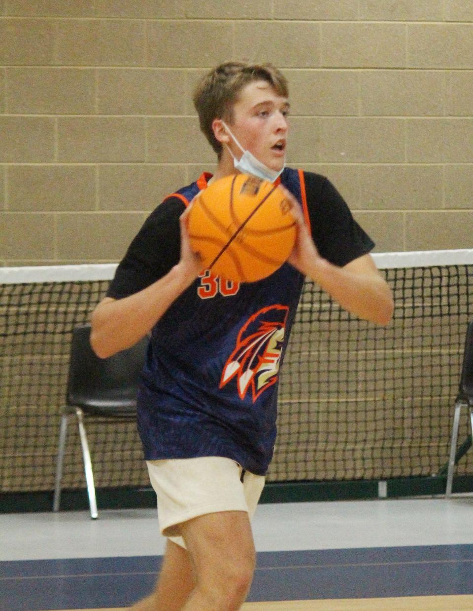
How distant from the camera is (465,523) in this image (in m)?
9.77

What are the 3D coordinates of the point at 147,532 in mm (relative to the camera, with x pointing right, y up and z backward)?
(-489, -1244, -9602)

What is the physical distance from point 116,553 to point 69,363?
284cm

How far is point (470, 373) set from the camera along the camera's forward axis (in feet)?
36.0

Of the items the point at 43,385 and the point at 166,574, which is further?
the point at 43,385

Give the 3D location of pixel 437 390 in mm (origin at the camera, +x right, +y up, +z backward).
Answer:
(1388, -587, -12078)

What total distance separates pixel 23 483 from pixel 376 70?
3.72 m

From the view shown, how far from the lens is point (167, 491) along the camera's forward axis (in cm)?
430

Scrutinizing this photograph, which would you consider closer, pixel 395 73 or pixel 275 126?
pixel 275 126

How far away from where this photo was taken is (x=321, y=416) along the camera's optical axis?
11.9 metres

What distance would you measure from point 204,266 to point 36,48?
7.70 metres

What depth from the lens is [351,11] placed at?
12.1 metres

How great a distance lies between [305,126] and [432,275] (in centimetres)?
135

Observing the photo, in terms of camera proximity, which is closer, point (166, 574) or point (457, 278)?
point (166, 574)

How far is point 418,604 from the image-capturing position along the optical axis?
641 centimetres

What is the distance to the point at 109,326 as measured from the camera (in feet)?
14.0

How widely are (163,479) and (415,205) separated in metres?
8.01

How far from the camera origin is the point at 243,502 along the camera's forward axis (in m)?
4.23

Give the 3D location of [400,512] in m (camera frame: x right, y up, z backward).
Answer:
(0.99, -1.25, -10.61)

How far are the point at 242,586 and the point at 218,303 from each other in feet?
2.69

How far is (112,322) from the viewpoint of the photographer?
4258 millimetres
